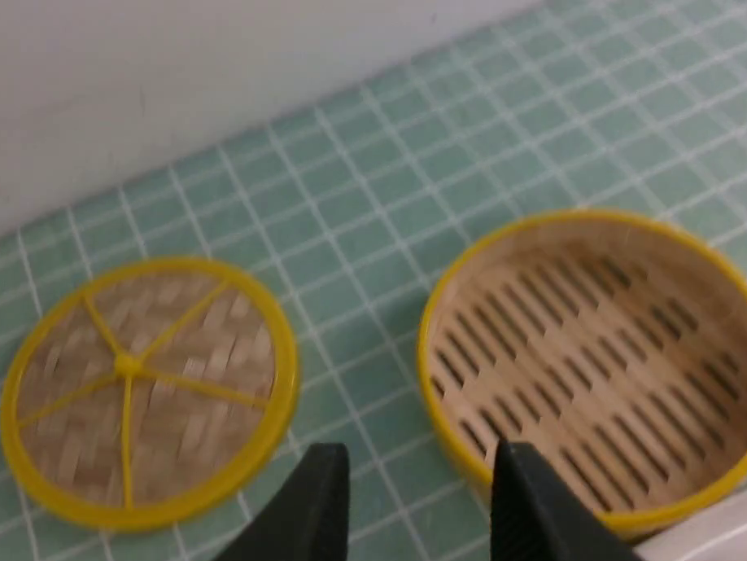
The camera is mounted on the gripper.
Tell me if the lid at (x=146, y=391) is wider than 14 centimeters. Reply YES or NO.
YES
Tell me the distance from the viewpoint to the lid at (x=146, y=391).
About 525 millimeters
